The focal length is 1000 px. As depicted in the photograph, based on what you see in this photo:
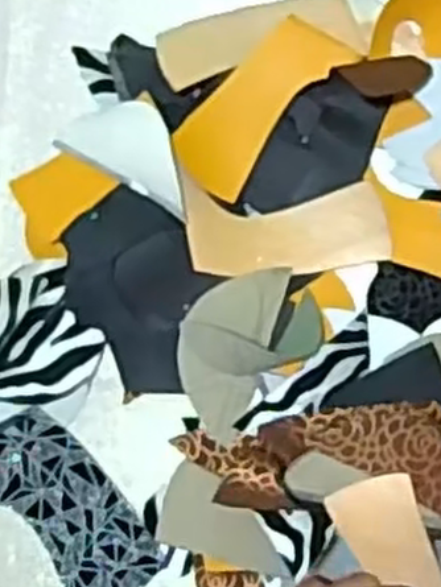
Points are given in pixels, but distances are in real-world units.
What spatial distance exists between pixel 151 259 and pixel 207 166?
2.62 inches

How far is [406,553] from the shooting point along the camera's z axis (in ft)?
1.728

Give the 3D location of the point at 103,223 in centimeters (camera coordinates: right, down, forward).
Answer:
(-7.0, -4.1, 61.9)

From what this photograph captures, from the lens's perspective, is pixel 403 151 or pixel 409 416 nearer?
pixel 409 416

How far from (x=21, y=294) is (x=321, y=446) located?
21.5 cm

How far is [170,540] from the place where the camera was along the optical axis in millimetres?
599

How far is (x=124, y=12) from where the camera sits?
2.192 feet

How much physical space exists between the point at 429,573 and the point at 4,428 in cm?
27.7

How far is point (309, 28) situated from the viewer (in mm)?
616

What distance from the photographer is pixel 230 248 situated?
24.25 inches

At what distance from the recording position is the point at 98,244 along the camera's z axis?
61.3 centimetres

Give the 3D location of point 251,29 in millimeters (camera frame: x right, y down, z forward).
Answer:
(20, -165, 652)

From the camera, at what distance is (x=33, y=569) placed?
0.610 meters

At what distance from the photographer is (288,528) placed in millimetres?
540

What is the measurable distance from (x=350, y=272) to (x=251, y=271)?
0.199 feet

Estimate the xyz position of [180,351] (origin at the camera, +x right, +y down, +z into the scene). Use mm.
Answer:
(-25, 36, 616)

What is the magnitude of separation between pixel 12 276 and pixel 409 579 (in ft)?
1.004

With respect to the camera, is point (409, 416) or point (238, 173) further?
point (238, 173)

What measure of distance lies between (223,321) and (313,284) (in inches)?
2.34

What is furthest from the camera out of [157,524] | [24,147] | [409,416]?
[24,147]

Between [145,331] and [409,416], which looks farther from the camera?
[145,331]

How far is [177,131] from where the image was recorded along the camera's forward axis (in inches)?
24.29

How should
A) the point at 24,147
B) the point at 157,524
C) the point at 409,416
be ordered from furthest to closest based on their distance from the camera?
the point at 24,147 > the point at 157,524 > the point at 409,416
